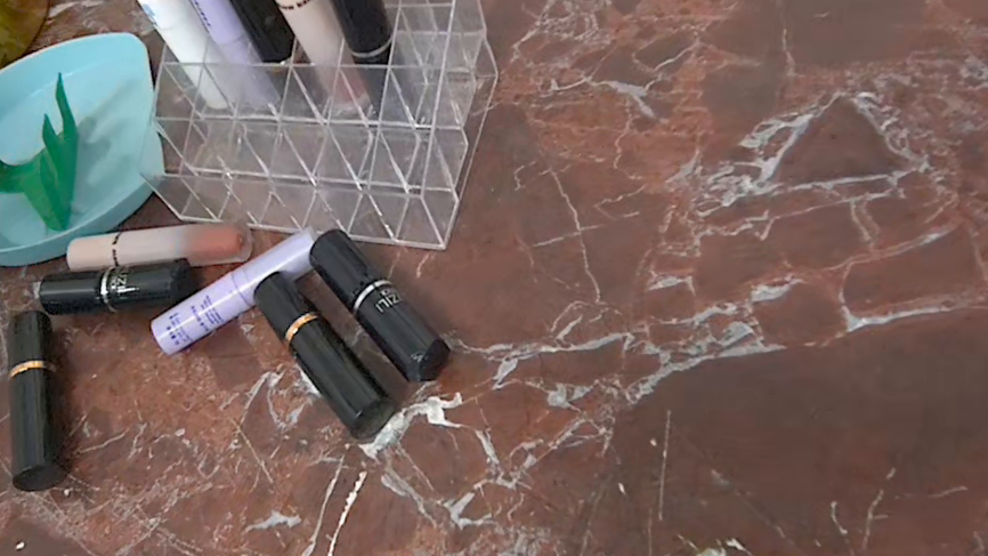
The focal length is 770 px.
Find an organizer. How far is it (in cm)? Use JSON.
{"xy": [312, 156], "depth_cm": 36.3}
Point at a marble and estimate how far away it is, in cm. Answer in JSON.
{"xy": [981, 295], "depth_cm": 26.0}
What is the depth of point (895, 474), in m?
0.241
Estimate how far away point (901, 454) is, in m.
0.243
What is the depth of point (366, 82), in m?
0.337
